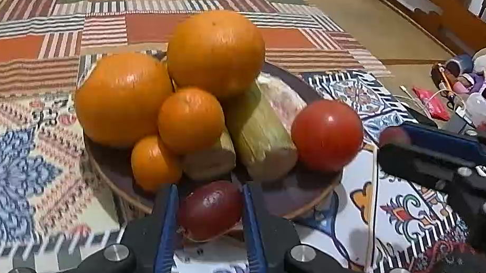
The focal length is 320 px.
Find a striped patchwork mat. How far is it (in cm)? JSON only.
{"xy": [106, 23], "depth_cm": 78.2}
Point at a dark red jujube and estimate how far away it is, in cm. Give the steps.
Position in the image: (210, 210)
Endpoints: (202, 186), (221, 236)
Size in the image = sqrt((221 - 202)**2 + (236 - 186)**2) = 53 px
Real size ~ 2.1 cm
Depth = focal length * real size / size in the image = 320 * 2.1 / 53 = 12.7 cm
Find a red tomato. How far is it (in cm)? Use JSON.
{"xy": [327, 134], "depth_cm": 18.7}
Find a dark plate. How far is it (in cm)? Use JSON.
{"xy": [311, 192], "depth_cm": 19.5}
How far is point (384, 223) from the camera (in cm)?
20.5
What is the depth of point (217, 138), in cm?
18.0
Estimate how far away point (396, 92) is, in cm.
73.0
